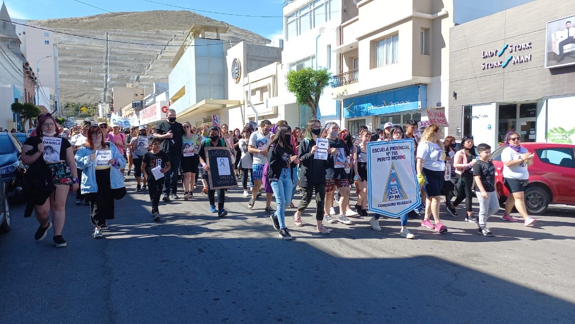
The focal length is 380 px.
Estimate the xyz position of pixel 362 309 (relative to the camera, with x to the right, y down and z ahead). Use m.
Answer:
(0.72, 1.41, 3.66)

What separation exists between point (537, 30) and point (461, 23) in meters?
3.81

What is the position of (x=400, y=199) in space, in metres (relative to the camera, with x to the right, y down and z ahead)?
(1.91, 0.63, 6.43)

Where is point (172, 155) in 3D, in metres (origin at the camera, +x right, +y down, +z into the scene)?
(-2.77, -0.15, 9.20)

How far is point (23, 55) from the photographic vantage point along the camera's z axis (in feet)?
161

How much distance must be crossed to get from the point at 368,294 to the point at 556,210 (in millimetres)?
7460

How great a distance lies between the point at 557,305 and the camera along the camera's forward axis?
377 centimetres

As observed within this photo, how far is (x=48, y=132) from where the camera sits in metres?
5.57

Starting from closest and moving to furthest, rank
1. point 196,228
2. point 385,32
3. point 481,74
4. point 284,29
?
point 196,228 < point 481,74 < point 385,32 < point 284,29

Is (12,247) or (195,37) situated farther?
(195,37)

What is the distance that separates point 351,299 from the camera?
3883mm

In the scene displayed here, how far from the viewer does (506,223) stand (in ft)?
24.4

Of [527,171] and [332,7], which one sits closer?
[527,171]

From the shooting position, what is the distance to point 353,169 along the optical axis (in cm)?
791

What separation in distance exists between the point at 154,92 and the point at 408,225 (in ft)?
261

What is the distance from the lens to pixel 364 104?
2209 cm

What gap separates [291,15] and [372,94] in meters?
11.6

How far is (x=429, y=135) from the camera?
6441mm

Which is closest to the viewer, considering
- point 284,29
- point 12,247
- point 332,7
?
point 12,247

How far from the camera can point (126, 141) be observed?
46.0 ft

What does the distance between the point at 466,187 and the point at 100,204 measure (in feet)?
22.3

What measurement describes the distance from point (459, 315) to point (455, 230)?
3581 millimetres
